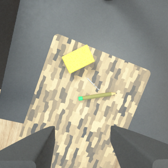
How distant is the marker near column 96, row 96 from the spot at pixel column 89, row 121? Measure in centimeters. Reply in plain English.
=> Best guess: 10.1 cm.
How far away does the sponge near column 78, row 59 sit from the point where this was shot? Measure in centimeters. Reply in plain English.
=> Somewhere near 40.6 cm.
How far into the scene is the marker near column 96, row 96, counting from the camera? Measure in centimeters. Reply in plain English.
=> Looks like 45.1 cm.
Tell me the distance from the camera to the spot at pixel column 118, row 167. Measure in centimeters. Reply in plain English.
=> The spot at pixel column 118, row 167 sits about 149.4 cm away.
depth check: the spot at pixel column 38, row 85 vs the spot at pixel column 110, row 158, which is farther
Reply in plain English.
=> The spot at pixel column 110, row 158, by depth.
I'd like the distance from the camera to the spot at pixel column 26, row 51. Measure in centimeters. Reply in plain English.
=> It's roughly 41.1 cm from the lens.
